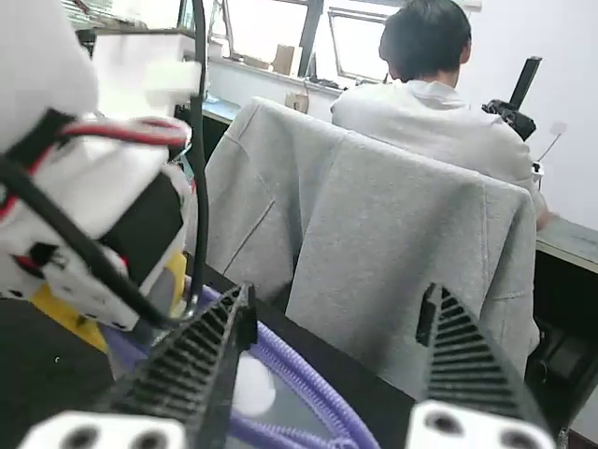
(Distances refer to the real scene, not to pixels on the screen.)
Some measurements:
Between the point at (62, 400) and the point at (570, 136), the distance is 5.9 ft.
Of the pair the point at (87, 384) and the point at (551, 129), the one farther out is the point at (551, 129).
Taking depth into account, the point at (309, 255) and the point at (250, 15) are 8.4 ft apart.
